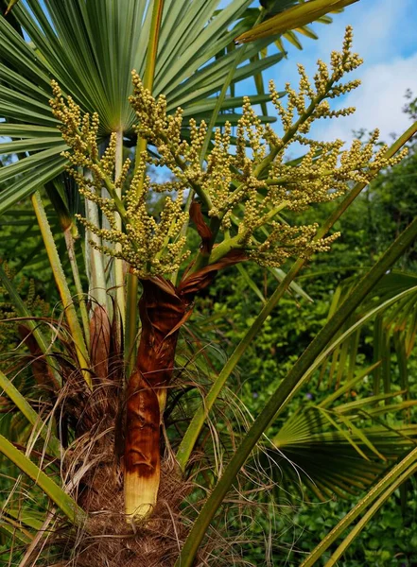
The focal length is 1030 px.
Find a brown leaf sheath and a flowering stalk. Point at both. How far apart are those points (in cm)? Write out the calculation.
Brown leaf sheath: pixel (156, 378), depth ≈ 115.1 cm
Flowering stalk: pixel (211, 214), depth ≈ 109.5 cm
Gap across the image ≈ 19.0 cm
Depth gap = 115.1 − 109.5 = 5.6 cm
Straight-line distance = √(gap across the image² + depth gap²) = √(19.0² + 5.6²) = 19.8 cm
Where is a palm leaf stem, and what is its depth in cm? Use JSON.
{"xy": [118, 226], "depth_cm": 133.6}
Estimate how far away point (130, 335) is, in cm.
119.0
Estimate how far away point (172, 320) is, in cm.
113.7
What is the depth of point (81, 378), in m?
1.256
